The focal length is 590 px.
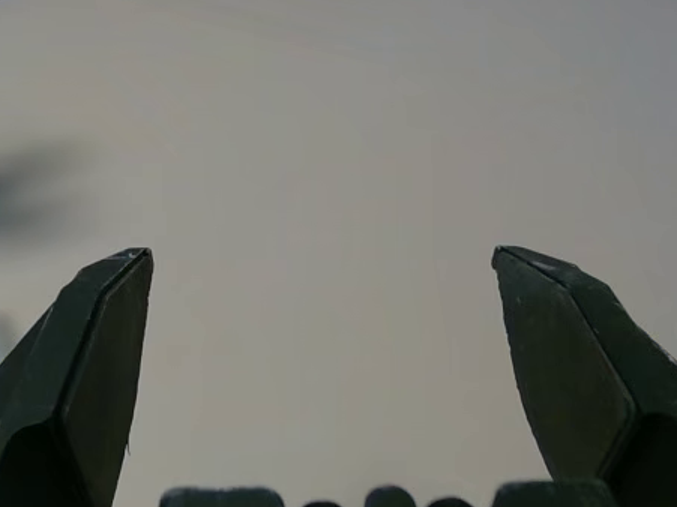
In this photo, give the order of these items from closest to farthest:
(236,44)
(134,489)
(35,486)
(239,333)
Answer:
(35,486) < (134,489) < (239,333) < (236,44)

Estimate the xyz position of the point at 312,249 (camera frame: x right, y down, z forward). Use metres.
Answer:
(-0.016, -0.002, 0.358)

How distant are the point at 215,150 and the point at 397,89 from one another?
166 mm

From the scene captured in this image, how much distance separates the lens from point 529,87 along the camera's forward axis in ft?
1.64

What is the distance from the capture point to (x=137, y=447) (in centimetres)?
26.5

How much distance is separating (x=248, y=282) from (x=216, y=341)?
0.145 ft

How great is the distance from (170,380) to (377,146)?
0.23 m

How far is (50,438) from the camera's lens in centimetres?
7.6

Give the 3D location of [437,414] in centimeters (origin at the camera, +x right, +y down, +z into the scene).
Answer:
(4.4, 7.3, 27.7)

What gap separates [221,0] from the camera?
2.233ft

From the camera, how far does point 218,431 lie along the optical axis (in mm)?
271

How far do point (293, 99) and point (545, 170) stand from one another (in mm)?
209

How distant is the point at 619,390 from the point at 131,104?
49.6cm

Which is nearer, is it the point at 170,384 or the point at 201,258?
the point at 170,384

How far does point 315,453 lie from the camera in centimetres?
26.3

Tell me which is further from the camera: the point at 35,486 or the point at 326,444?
the point at 326,444

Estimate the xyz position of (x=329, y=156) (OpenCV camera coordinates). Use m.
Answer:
(-0.007, -0.071, 0.432)

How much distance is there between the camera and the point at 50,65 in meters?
0.57

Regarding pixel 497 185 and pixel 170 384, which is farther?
pixel 497 185

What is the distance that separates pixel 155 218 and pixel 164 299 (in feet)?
0.25

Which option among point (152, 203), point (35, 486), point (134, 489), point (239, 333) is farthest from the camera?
point (152, 203)

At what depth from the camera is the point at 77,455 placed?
8.2cm

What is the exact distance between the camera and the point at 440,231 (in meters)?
0.37
